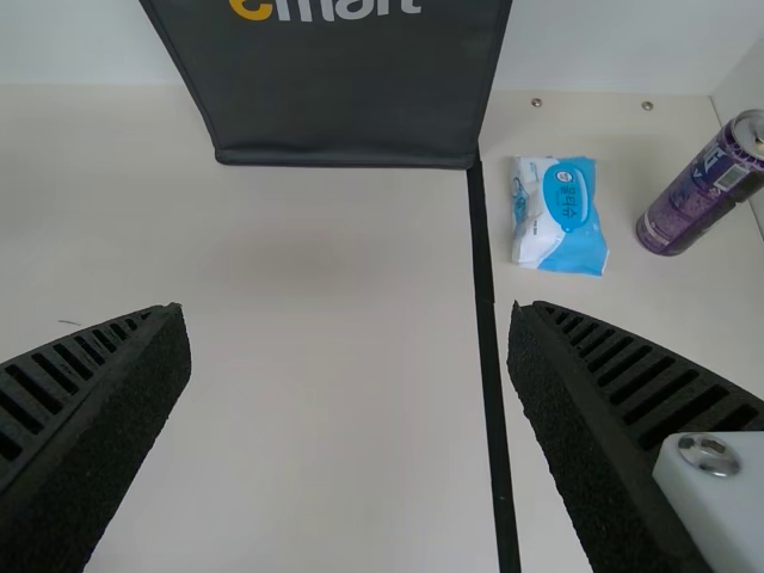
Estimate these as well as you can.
[request] Can u tell how long the wipes pack is
(in centimetres) Format: JSON
[reply] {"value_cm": 11.8}
[request] Is the wipes pack small enough across to fit a 4.6 centimetres opening? Format: JSON
[reply] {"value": false}
[request] Give the depth of the purple can relative to the camera. (in centimetres) Format: JSON
[reply] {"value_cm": 38.3}
